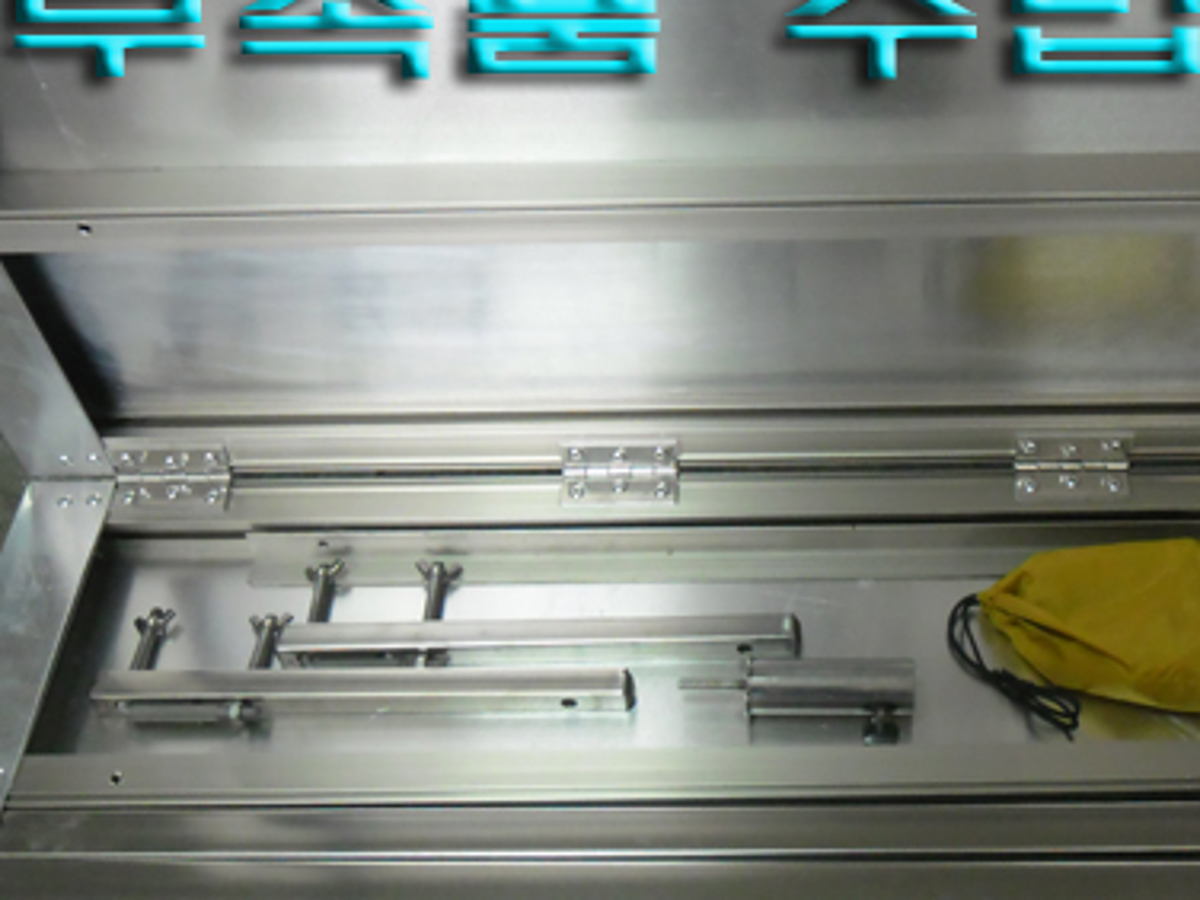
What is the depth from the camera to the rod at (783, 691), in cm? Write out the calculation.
Edge pixels: (679, 685), (915, 685)
Actual size across the line of sight ~ 14.7 cm
Apparent size = 915 - 679 = 236 px
Focal length ~ 1660 px
Distance = focal length * actual size / apparent size = 1660 * 14.7 / 236 = 103.4 cm
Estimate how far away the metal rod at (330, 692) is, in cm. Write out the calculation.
Edge pixels: (94, 700), (633, 689)
Actual size across the line of sight ~ 35.0 cm
Apparent size = sqrt((633 - 94)**2 + (700 - 689)**2) = 539 px
Distance = focal length * actual size / apparent size = 1660 * 35.0 / 539 = 107.8 cm
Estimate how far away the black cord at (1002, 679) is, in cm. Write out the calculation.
Edge pixels: (950, 611), (1073, 737)
Actual size across the line of sight ~ 11.1 cm
Apparent size = sqrt((1073 - 950)**2 + (737 - 611)**2) = 176 px
Distance = focal length * actual size / apparent size = 1660 * 11.1 / 176 = 104.7 cm
